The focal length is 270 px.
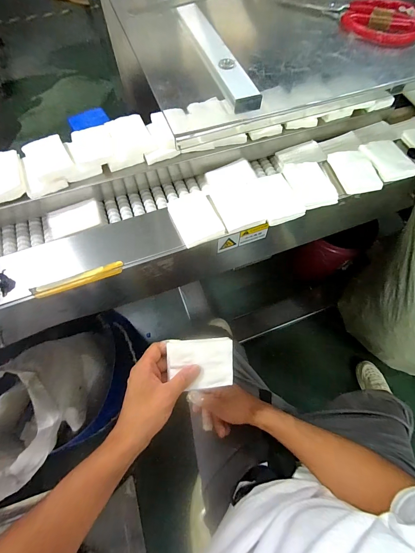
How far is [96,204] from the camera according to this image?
558 millimetres

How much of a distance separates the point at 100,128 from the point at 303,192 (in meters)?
0.44

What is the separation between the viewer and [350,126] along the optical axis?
0.64 m

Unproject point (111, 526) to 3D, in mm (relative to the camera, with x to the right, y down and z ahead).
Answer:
(-263, 685, 774)

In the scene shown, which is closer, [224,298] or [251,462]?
[251,462]

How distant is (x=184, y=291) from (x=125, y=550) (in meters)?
0.86

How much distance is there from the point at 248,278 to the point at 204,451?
2.891 ft

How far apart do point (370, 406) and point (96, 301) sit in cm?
84.7

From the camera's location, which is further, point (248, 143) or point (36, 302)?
point (36, 302)

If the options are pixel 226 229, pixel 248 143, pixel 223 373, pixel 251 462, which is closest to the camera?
pixel 223 373

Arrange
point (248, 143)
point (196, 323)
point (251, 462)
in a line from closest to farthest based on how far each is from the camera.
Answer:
point (251, 462)
point (248, 143)
point (196, 323)

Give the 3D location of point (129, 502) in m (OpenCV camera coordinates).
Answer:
(-0.221, 0.640, 0.798)

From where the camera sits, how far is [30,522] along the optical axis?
0.30 metres

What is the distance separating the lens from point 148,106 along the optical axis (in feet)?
1.91

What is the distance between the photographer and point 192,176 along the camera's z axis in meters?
0.63

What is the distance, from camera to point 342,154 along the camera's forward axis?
0.55 m

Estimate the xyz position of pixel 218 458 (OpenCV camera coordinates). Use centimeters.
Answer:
(2.1, 36.2, 55.8)

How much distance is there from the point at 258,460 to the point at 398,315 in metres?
0.67

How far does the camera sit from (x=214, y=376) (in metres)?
0.43

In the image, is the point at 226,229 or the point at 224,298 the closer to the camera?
the point at 226,229

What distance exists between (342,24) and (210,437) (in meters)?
0.73

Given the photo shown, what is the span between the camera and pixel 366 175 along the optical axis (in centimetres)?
52.9

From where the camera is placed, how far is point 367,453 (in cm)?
42.7
